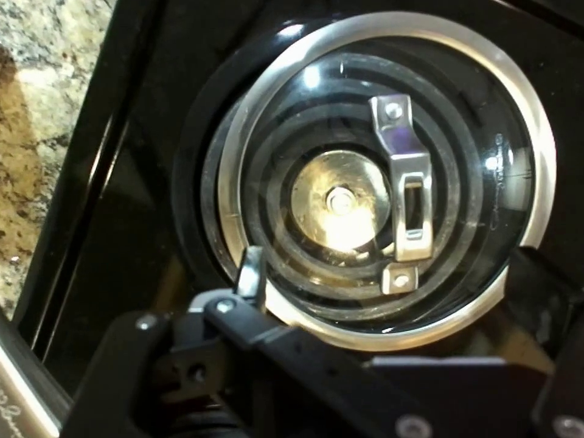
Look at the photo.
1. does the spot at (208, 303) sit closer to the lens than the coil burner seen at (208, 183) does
Yes
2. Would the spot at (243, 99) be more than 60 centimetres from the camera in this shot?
No
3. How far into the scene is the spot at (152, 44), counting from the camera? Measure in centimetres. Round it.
23
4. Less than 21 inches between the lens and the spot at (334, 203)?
Yes
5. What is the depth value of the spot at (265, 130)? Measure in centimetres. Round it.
23
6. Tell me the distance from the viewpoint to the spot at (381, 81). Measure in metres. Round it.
0.22
